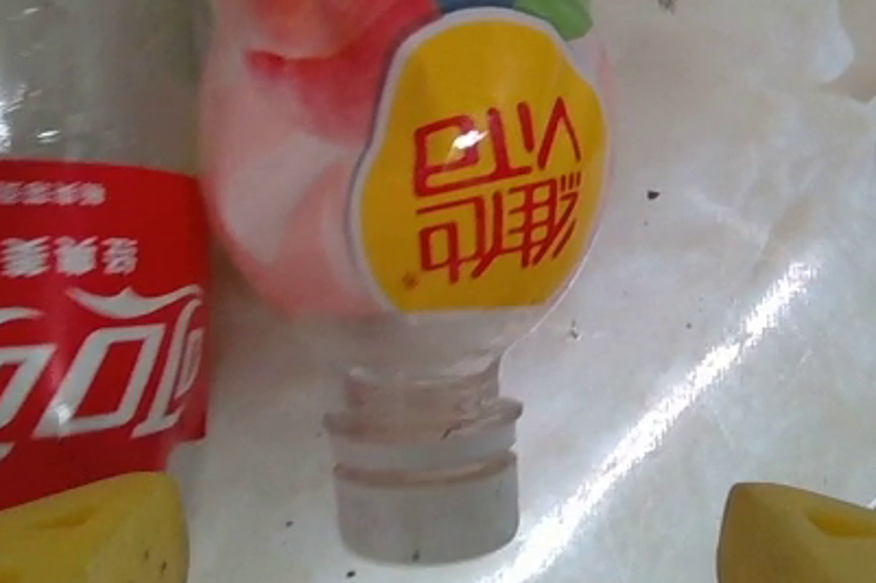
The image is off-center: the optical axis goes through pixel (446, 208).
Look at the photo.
**Hey, could you tell me where the red label sits relative to the gripper camera? Give me x, y, z in cm, with the axes defined as x right, y down, z forward.**
(-5.7, 1.4, 11.0)

**Starting at the gripper's fingertips, how far do you go along each camera axis (x right, y down, z forward) to get to the pink bottle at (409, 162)? Answer in cm as x, y, z.**
(-0.6, -4.0, 1.8)

